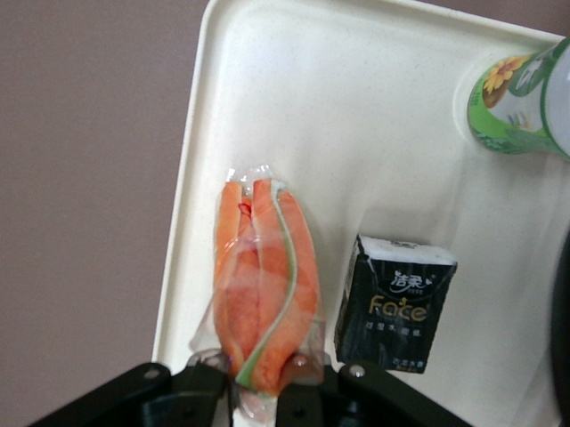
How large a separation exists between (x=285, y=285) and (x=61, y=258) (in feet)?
0.55

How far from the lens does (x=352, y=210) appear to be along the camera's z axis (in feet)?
0.66

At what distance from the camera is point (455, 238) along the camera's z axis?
8.04 inches

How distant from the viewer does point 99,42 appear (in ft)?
0.61

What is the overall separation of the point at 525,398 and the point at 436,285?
0.13 meters

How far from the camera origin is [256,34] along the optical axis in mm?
181

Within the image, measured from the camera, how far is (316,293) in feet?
0.44

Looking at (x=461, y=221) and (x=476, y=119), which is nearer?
(x=476, y=119)

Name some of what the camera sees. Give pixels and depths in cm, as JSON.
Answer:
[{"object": "green cup", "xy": [521, 99], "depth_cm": 14.1}, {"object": "sandwich", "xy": [265, 294], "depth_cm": 12.9}, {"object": "black tissue pack", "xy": [394, 302], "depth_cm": 18.5}]

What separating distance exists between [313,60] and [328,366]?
151 mm

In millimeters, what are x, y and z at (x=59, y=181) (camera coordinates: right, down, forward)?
(-139, -20, 206)

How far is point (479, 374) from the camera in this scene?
8.89 inches

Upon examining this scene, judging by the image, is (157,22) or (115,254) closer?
(157,22)

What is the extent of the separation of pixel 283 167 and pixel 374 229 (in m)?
0.07

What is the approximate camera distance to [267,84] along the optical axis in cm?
18.7

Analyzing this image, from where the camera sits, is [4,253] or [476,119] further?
[4,253]

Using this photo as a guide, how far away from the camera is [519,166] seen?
193mm

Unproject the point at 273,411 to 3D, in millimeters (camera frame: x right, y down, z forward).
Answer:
(-5, 63, 109)
